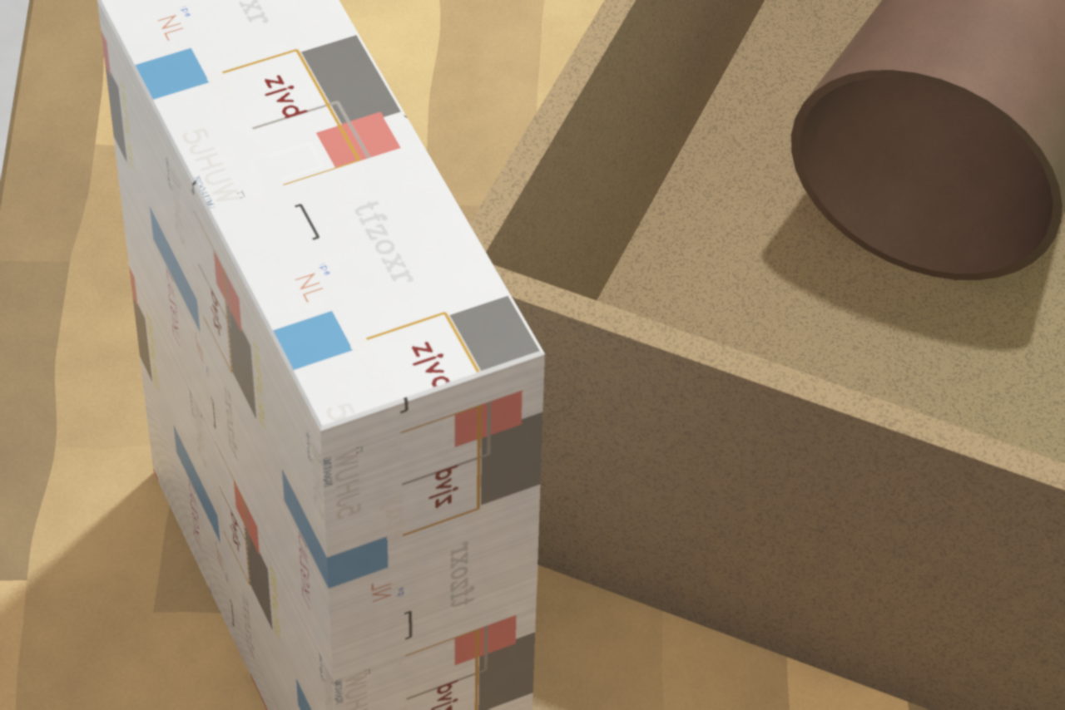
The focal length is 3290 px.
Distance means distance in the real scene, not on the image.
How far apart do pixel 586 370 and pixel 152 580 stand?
0.529ft

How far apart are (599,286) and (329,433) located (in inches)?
11.45

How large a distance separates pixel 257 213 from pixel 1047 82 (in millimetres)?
307

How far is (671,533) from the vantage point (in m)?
0.943

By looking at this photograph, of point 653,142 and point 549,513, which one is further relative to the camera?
point 653,142

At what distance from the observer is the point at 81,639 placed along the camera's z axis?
96.5 centimetres

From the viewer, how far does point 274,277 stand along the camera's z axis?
2.583 ft

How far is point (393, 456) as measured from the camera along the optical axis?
0.779 meters

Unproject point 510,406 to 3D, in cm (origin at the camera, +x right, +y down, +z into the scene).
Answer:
(-0.5, 1.2, 78.5)

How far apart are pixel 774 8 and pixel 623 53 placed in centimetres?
16.8

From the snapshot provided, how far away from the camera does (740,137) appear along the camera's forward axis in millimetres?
1090

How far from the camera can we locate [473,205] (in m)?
1.074

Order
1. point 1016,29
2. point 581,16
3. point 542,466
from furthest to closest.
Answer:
point 581,16 → point 1016,29 → point 542,466

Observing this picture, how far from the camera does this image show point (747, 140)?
3.573ft

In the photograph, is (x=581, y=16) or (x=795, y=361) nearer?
(x=795, y=361)

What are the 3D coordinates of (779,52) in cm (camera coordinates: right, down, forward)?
(8.4, -10.3, 111.5)

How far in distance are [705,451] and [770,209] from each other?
0.596 feet

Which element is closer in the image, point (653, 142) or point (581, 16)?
point (653, 142)

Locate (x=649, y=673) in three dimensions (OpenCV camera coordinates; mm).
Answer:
(34, 93, 961)

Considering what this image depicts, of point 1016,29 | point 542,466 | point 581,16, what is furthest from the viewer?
point 581,16

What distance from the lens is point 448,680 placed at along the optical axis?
34.06 inches

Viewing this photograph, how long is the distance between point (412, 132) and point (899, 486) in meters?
0.170

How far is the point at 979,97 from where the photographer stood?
3.231ft
